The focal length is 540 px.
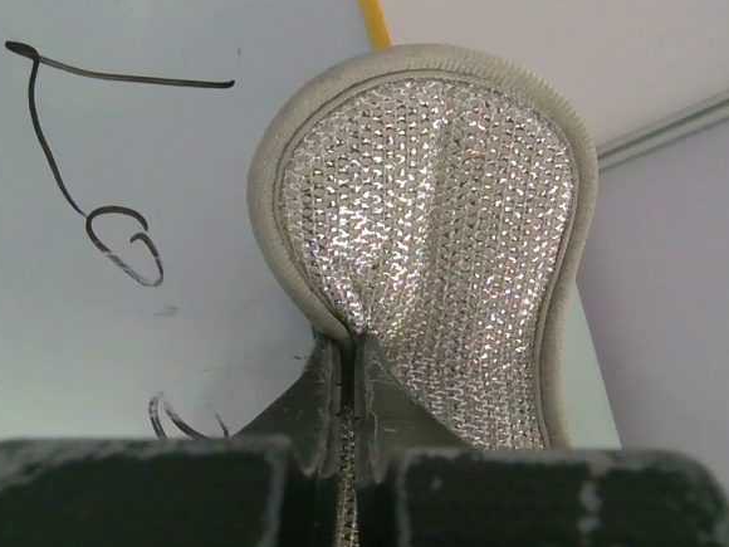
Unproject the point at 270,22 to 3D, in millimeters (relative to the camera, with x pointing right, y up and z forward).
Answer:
(-31, 83, 178)

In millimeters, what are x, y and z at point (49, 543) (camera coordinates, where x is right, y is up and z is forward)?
(-18, -15, 30)

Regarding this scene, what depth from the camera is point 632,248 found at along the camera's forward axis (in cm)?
76.0

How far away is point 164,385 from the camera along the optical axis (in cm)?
16.1

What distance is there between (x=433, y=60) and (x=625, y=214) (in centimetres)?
72.5

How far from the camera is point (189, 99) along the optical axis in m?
0.174

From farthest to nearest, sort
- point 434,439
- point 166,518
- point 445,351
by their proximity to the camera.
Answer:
point 445,351 > point 434,439 > point 166,518

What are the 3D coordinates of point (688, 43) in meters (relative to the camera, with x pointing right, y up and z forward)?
(0.311, 0.221, 0.521)

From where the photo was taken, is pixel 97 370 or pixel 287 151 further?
pixel 97 370

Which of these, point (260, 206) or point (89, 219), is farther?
point (89, 219)

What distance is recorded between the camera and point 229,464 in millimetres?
33

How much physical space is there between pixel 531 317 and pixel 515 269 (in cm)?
1.6

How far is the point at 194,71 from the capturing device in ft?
0.577

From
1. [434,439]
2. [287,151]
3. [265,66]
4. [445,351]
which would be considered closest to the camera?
[434,439]

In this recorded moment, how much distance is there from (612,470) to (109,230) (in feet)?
0.546

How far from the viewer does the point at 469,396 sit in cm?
15.4

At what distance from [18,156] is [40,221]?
2.3 cm

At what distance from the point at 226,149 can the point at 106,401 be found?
0.086 meters

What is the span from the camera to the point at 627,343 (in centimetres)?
76.2

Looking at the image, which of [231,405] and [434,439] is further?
[231,405]

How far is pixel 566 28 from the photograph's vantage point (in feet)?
1.474

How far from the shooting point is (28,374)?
0.531 ft

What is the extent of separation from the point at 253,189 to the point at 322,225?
0.062ft
